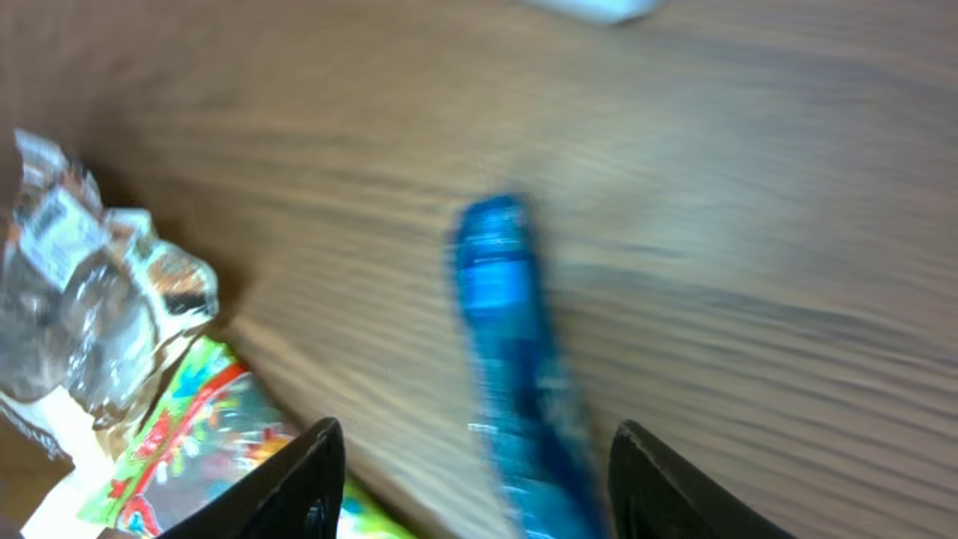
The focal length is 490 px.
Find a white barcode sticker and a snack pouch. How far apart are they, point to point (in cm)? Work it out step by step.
White barcode sticker: at (65, 234), depth: about 26.9 cm
Snack pouch: at (214, 431), depth: about 25.7 cm
Gap across the image: about 14.0 cm
Depth gap = 26.9 - 25.7 = 1.2 cm
Distance = sqrt(gap across the image^2 + depth gap^2) = sqrt(14.0^2 + 1.2^2) = 14.1 cm
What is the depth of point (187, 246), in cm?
29.0
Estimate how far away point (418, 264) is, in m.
0.253
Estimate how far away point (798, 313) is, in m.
0.209
